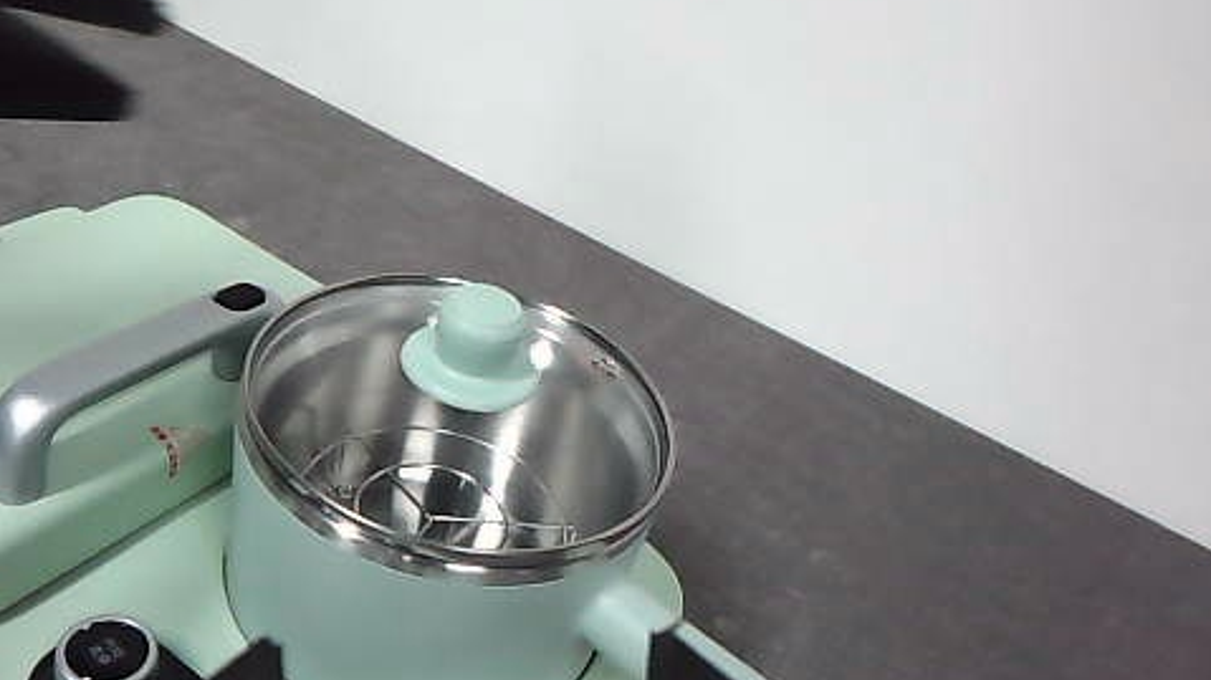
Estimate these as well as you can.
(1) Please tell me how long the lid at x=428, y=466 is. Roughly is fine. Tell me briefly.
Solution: The longest measurement of the lid at x=428, y=466 is around 153 millimetres.
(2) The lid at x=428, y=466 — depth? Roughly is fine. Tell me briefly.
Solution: From the lens, the lid at x=428, y=466 is about 455 millimetres away.
